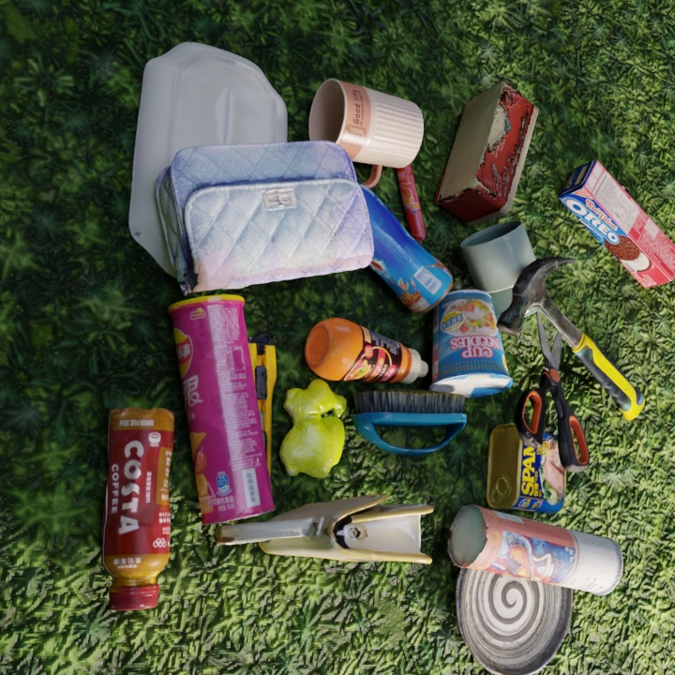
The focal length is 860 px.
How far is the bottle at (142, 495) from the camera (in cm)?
76.8
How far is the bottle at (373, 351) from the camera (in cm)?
94.5
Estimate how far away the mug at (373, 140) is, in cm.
98.0
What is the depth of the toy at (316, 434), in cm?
90.1
